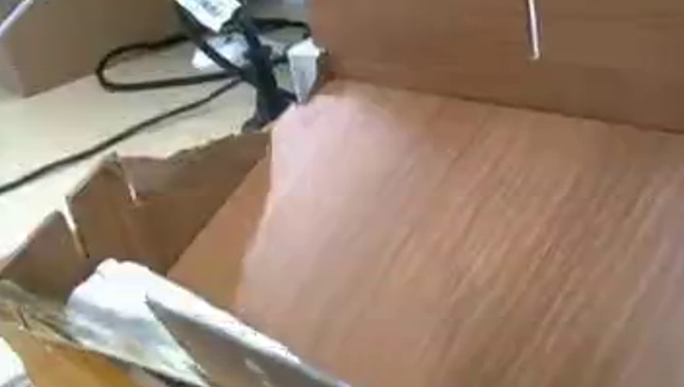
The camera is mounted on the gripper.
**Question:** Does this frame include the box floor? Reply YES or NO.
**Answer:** YES

